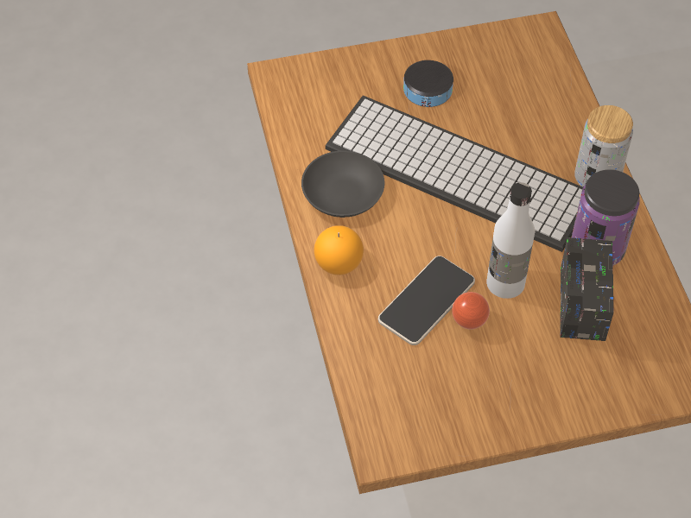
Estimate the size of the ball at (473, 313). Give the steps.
Real span ~ 5.4 cm
Edge pixels: (457, 297), (483, 323)
Apparent span = sqrt((483 - 457)**2 + (323 - 297)**2) = 37 px
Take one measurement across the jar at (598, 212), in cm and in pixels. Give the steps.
Real span ~ 8.4 cm
Edge pixels: (579, 207), (633, 222)
Apparent span = sqrt((633 - 579)**2 + (222 - 207)**2) = 56 px
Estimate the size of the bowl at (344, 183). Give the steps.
Real span ~ 13.3 cm
Edge pixels: (301, 183), (383, 183)
Apparent span = 383 - 301 = 82 px
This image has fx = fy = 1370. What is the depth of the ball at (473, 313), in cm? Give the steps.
Distance = focal length * real span / apparent span = 1370 * 5.4 / 37 = 199.9 cm
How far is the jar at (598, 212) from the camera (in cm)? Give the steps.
Distance = focal length * real span / apparent span = 1370 * 8.4 / 56 = 205.5 cm
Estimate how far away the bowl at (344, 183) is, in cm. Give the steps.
Distance = focal length * real span / apparent span = 1370 * 13.3 / 82 = 222.2 cm
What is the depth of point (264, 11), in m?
3.434
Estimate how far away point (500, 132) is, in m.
2.322
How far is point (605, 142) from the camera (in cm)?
214.0
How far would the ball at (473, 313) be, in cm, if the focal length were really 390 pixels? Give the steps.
Distance = focal length * real span / apparent span = 390 * 5.4 / 37 = 56.9 cm
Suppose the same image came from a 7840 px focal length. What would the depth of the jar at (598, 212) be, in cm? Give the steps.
Distance = focal length * real span / apparent span = 7840 * 8.4 / 56 = 1176.0 cm
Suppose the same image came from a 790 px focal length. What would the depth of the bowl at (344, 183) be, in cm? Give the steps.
Distance = focal length * real span / apparent span = 790 * 13.3 / 82 = 128.1 cm
